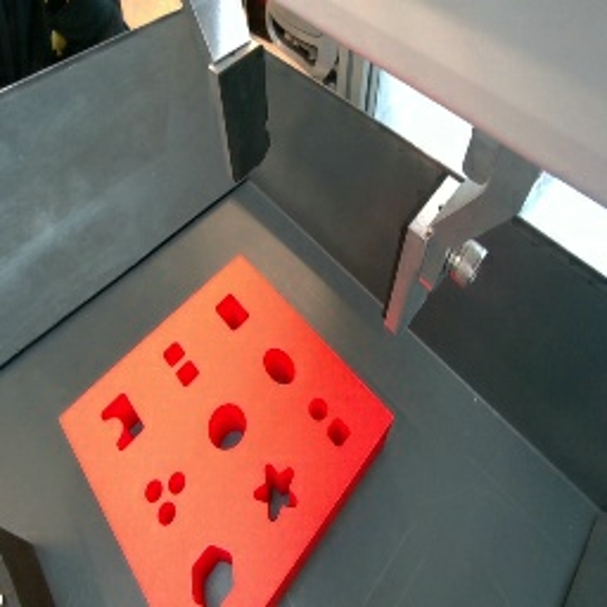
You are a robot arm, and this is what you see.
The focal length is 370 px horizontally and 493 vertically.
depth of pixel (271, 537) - 30 centimeters
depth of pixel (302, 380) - 37 centimeters
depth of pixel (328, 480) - 32 centimeters
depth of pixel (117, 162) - 50 centimeters
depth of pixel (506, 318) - 36 centimeters
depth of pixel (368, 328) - 46 centimeters
